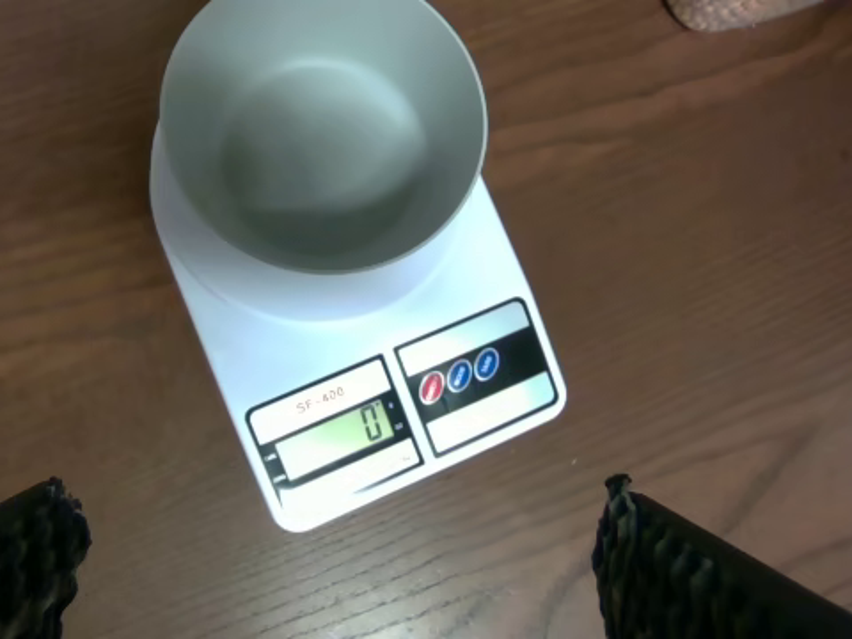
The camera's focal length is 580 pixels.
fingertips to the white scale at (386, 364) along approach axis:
6 inches
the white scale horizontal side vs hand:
right
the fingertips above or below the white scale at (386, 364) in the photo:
below
